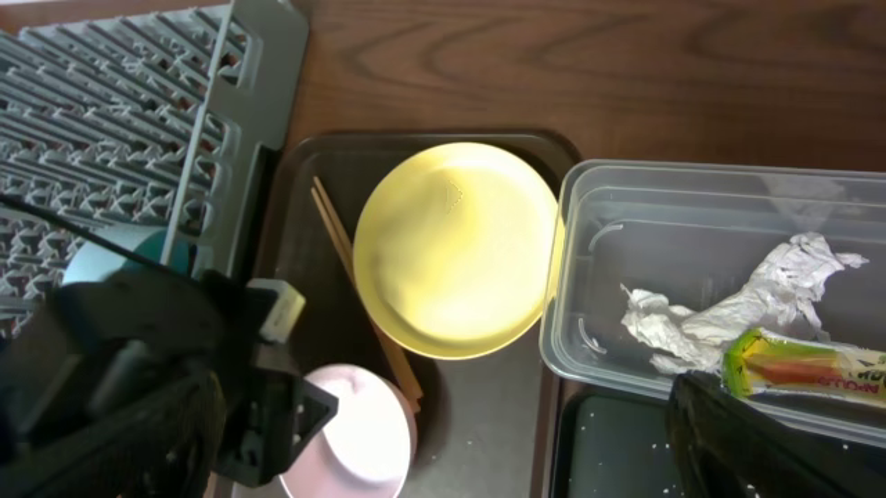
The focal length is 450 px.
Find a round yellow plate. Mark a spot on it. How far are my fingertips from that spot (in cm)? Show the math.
Where the fingertips would meet: at (438, 412), depth ≈ 9.5 cm
Round yellow plate: at (453, 240), depth ≈ 40.0 cm
Ahead = object depth − fingertip depth = 40.0 − 9.5 = 30.5 cm
Right of the fingertips ≈ 1.3 cm
Down from the fingertips ≈ -4.1 cm
Total distance = √(ahead² + right² + down²) = √(30.5² + 1.3² + (-4.1)²) = 30.8 cm
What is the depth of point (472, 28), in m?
0.440
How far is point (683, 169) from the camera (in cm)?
26.6
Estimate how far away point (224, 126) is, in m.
0.422
